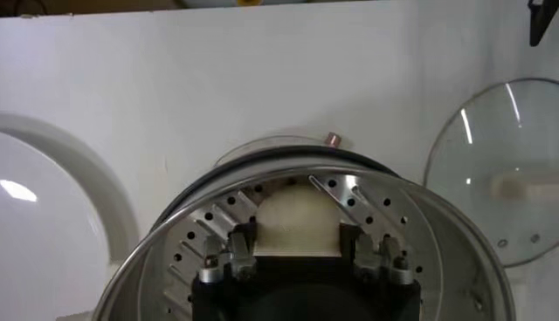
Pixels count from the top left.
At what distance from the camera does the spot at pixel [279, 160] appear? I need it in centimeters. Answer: 22.4
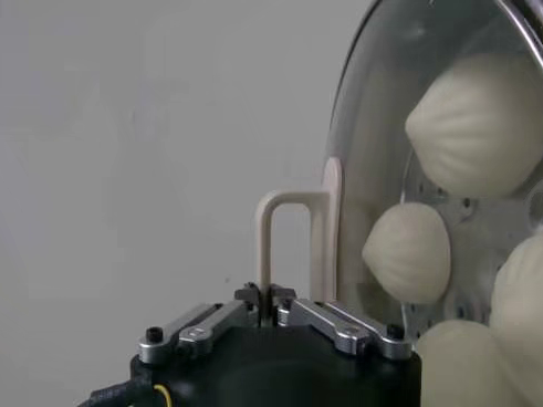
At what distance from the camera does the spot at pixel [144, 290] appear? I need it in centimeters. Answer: 49.1
